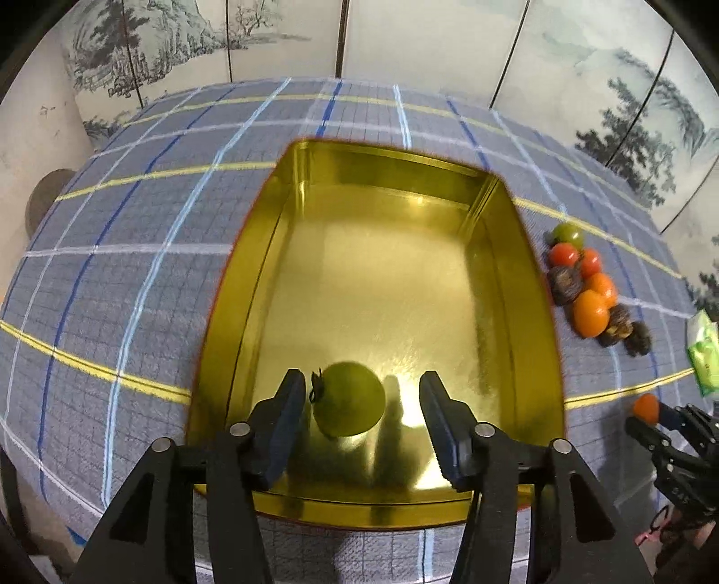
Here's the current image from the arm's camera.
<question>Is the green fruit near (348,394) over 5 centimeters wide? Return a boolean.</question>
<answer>False</answer>
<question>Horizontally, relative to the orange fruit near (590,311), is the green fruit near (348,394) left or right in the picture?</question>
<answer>left</answer>
